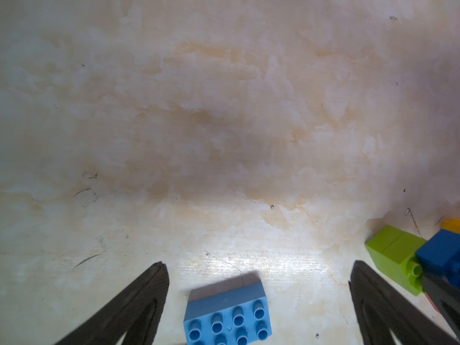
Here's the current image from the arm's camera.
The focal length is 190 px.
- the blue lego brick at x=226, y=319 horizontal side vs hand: Left.
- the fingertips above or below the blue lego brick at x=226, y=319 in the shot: Above.
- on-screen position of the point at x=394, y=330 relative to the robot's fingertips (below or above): Below.
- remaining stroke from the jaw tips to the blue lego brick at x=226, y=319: 2.0 cm.
